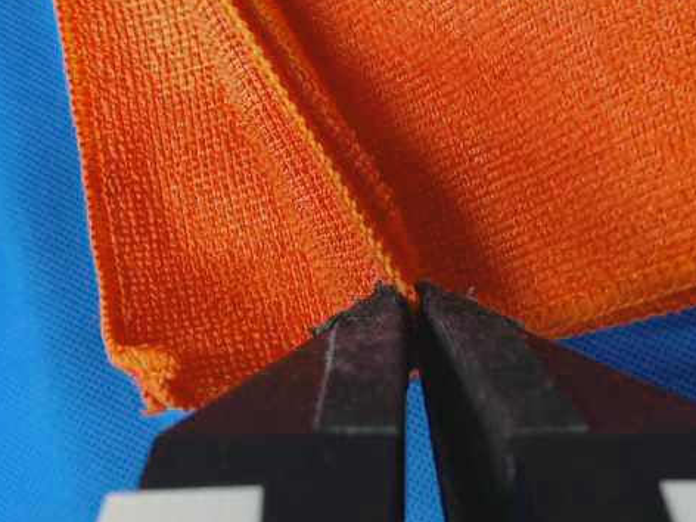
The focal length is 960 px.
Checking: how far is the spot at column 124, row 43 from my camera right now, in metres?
0.191 metres
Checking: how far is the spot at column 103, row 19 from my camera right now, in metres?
0.192 metres
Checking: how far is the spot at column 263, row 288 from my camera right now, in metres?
0.176 metres
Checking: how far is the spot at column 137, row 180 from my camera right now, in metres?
0.185 metres
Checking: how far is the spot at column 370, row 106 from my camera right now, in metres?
0.179 metres
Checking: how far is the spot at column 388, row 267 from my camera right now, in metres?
0.158 metres
